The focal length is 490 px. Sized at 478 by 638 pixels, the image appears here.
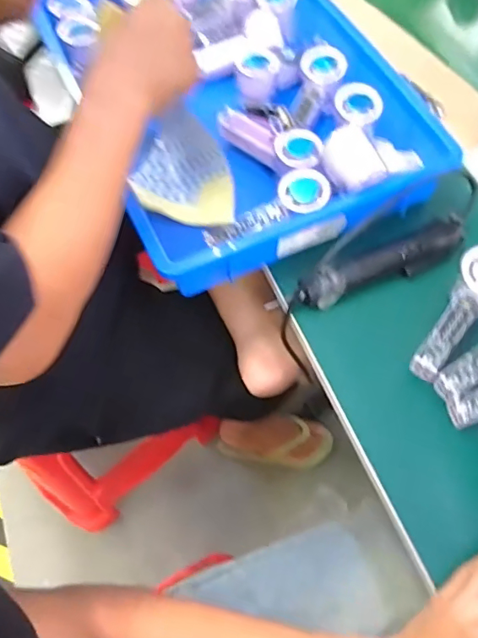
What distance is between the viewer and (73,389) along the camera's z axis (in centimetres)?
60.1

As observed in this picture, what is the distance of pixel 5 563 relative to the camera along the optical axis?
1164mm

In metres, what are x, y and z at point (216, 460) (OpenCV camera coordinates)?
(-0.054, 0.348, 1.198)

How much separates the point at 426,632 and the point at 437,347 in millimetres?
249

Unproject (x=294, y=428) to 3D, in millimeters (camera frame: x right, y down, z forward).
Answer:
(140, 277, 1218)

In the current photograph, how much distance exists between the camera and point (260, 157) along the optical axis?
61.5 centimetres

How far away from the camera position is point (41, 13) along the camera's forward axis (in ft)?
2.368

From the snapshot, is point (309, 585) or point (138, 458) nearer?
point (309, 585)

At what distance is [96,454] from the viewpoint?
98.5 cm

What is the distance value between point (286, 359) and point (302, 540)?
0.735ft

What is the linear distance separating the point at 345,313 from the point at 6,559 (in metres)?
1.075

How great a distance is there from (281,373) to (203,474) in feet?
2.065

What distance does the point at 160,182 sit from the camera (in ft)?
2.091

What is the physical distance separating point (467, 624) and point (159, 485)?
3.017 feet

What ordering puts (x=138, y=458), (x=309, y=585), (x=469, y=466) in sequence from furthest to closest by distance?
(x=138, y=458) → (x=309, y=585) → (x=469, y=466)

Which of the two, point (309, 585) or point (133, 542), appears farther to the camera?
point (133, 542)

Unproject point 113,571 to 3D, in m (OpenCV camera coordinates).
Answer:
(-0.290, 0.585, 1.125)

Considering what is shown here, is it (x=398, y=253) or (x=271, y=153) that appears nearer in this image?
(x=398, y=253)

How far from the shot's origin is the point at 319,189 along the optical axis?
0.542 meters

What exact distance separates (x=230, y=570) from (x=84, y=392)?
0.899ft

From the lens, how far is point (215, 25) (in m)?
0.771

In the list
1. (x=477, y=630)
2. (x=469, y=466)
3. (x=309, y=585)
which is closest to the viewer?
(x=477, y=630)

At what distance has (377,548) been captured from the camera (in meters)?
0.547
